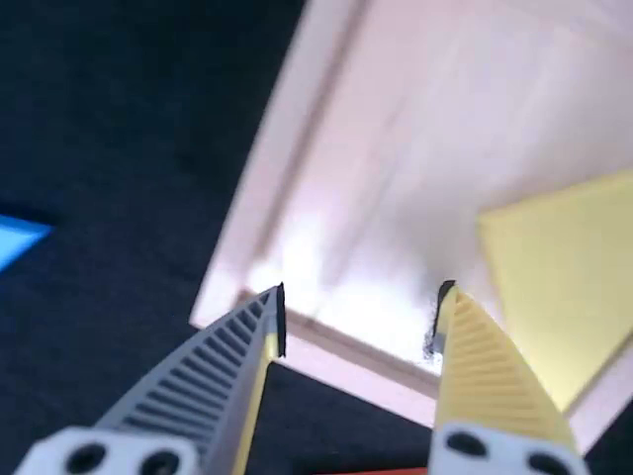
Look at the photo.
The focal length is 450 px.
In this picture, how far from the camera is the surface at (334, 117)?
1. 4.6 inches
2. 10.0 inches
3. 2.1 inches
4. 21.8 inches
1
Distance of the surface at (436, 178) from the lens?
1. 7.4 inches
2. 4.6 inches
2
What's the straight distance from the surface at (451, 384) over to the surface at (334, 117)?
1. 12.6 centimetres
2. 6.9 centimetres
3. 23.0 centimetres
2
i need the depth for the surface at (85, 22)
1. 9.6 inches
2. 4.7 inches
2
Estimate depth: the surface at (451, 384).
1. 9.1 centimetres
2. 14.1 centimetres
1
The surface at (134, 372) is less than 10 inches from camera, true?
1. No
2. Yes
2
